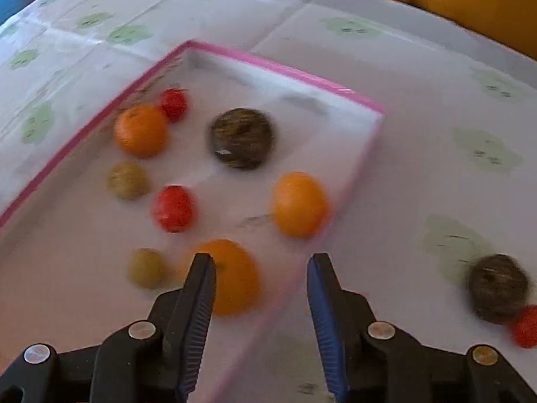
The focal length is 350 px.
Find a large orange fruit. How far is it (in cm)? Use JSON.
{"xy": [141, 129], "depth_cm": 23.7}
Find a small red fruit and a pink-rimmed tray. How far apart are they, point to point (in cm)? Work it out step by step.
Small red fruit: pixel (174, 212), depth ≈ 20.8 cm
Pink-rimmed tray: pixel (45, 277), depth ≈ 20.5 cm
Gap in the image plane ≈ 11.0 cm
Depth gap = 20.8 - 20.5 = 0.3 cm
Distance = sqrt(gap in the image plane^2 + depth gap^2) = sqrt(11.0^2 + 0.3^2) = 11.0 cm
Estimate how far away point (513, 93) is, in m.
0.286
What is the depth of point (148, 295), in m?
0.198
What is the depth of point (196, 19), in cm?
38.9
